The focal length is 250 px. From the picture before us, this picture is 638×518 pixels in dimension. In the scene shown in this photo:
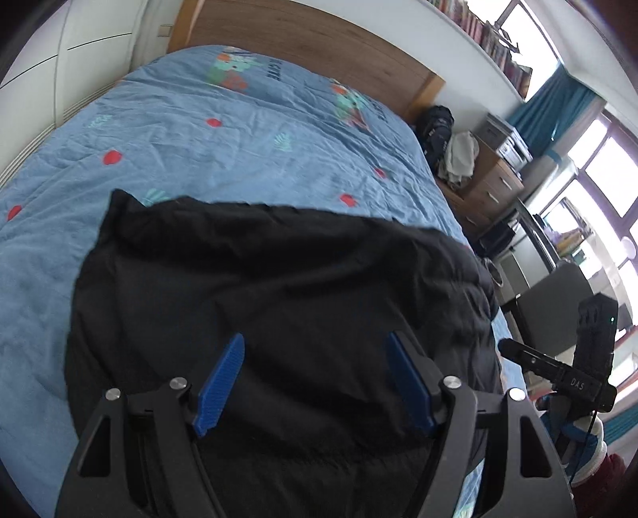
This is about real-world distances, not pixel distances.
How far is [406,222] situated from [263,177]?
1.280 feet

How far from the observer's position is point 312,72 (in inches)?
36.51

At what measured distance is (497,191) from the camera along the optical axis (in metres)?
1.343

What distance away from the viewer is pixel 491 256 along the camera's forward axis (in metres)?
1.501

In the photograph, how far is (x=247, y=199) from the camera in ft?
1.336

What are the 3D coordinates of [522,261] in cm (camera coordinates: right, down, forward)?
(167.3, -5.6, 145.6)

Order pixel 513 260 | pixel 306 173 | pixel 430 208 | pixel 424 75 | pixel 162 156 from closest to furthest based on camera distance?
1. pixel 162 156
2. pixel 306 173
3. pixel 430 208
4. pixel 424 75
5. pixel 513 260

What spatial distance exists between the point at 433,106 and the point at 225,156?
141.7 centimetres

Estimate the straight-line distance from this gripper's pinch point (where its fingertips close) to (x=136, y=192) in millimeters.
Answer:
382

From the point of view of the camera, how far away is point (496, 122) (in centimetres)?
114.1

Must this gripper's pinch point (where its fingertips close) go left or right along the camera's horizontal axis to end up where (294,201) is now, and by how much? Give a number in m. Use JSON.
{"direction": "left", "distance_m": 0.041}

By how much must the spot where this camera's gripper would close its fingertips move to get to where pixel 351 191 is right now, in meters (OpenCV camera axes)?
(0.092, -0.229, 0.454)

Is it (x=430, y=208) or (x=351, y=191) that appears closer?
(x=351, y=191)

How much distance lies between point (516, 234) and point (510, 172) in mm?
525

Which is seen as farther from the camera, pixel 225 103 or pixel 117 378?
pixel 225 103

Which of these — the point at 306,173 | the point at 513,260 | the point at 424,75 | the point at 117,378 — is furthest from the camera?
the point at 513,260

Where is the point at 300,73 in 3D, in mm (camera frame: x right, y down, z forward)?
(-70, -908, 873)

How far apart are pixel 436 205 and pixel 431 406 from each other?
3.001 feet

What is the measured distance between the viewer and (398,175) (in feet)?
2.602

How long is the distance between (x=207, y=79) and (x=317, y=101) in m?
0.457

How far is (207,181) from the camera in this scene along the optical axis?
15.28 inches

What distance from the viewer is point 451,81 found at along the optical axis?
103.8cm

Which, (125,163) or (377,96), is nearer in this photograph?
(125,163)

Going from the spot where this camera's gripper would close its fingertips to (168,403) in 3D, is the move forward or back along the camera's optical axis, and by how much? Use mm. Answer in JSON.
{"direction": "back", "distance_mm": 75}

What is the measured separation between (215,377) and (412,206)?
0.744 metres

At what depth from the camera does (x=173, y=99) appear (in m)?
0.522

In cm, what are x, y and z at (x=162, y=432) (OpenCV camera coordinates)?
(-4.0, 4.3, 4.4)
